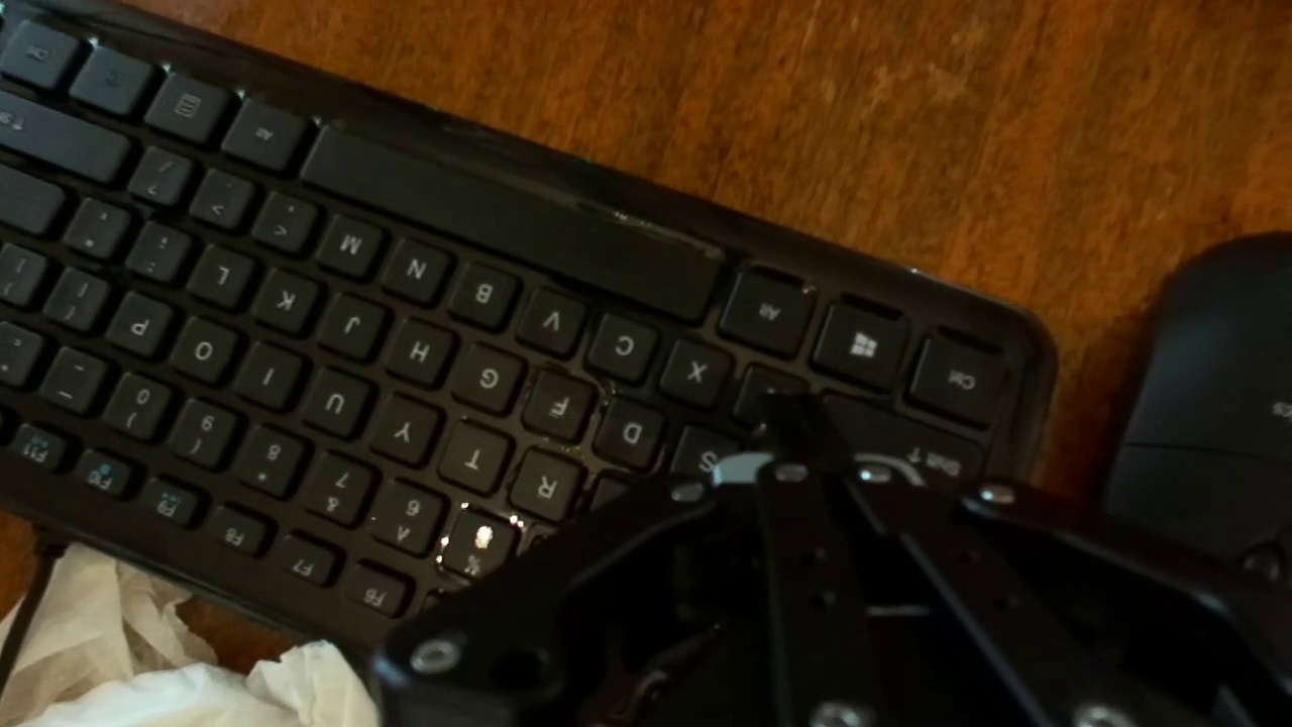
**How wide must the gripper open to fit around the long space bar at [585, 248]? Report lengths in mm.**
Around 17 mm across.

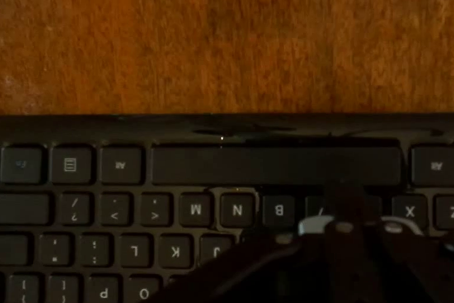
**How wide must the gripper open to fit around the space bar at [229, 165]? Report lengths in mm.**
Around 17 mm across.

